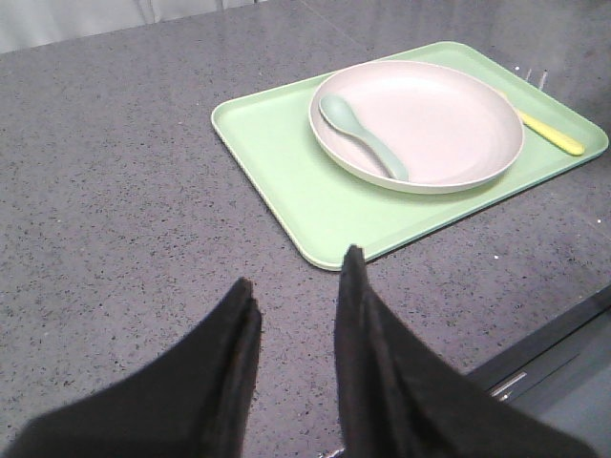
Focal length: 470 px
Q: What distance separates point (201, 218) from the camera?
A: Approximately 43.1 centimetres
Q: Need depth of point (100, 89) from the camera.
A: Approximately 57.9 centimetres
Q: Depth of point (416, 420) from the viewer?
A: Approximately 7.0 centimetres
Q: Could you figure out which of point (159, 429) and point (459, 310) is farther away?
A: Point (459, 310)
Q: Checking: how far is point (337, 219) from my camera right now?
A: Approximately 42.8 centimetres
